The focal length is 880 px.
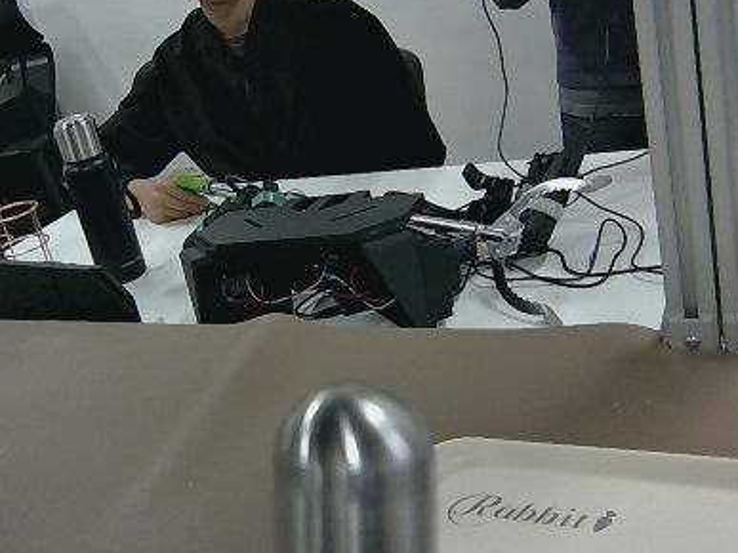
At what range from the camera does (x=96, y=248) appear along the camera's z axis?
48.90 inches

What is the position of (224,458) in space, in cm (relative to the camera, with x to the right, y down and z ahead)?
(-9.9, 12.4, 60.0)

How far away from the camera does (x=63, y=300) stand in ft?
3.035

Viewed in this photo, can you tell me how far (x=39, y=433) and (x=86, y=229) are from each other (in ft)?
1.975

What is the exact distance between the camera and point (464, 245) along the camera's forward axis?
971 mm

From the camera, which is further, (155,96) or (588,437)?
(155,96)

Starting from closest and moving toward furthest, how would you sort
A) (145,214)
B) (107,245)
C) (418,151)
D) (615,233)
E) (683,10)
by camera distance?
(683,10) → (615,233) → (107,245) → (145,214) → (418,151)

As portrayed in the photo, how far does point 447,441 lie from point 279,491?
1.466 ft

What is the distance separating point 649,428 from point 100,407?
1.358 ft

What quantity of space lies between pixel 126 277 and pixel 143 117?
534mm

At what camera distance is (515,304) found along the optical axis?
3.054ft

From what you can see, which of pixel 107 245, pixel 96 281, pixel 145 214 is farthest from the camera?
pixel 145 214

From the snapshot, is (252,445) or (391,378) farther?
(391,378)

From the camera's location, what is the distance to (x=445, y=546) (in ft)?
1.582

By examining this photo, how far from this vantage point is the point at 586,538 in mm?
468

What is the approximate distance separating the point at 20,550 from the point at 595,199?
0.854m

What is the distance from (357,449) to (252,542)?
43.7 cm

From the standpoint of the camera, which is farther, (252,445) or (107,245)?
(107,245)

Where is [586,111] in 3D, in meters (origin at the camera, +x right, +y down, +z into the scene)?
(0.395, -0.303, 1.649)

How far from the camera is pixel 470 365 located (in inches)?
25.44

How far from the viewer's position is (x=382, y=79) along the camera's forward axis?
1.632 m

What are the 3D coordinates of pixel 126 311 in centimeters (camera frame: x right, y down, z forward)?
(-24.6, 3.6, 88.2)

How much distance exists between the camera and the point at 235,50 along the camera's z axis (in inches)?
63.50
